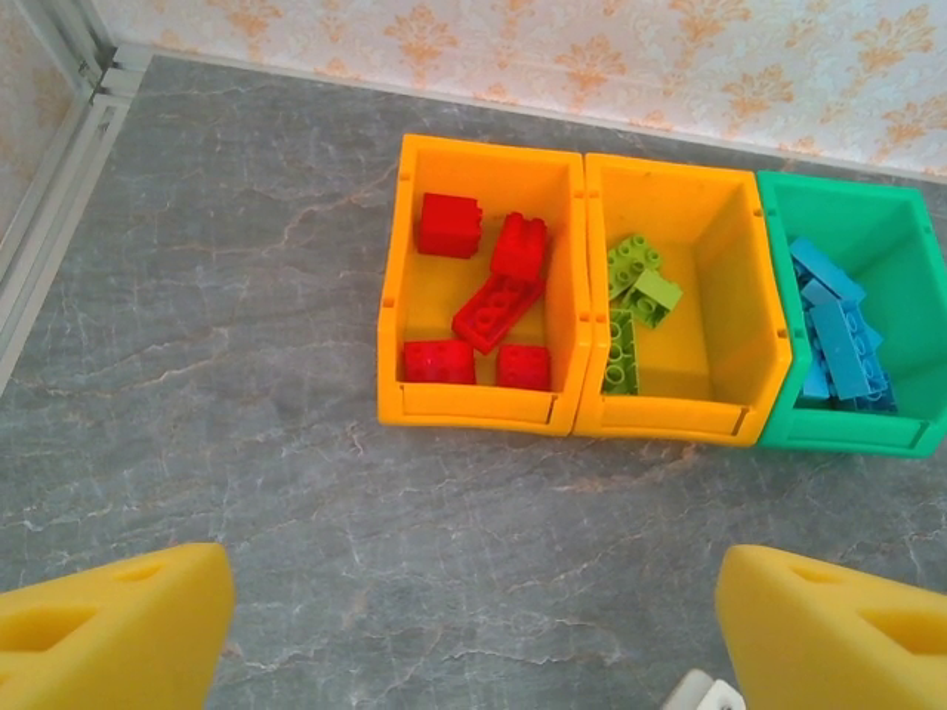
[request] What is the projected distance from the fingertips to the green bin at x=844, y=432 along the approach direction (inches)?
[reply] 9.7
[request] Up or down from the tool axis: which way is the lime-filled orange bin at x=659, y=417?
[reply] down
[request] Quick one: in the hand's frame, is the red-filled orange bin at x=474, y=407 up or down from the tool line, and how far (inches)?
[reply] 4.3 down
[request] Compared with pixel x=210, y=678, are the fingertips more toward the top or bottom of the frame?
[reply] Top.
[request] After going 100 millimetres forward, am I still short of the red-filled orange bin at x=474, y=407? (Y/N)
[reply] Y.
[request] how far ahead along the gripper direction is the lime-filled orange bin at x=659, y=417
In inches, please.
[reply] 9.5
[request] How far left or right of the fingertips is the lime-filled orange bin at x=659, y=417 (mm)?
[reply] 115 to the right
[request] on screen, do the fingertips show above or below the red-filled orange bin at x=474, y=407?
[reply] Below.
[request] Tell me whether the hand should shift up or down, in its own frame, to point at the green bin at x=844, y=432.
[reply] down
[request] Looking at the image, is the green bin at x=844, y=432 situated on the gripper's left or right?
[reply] right
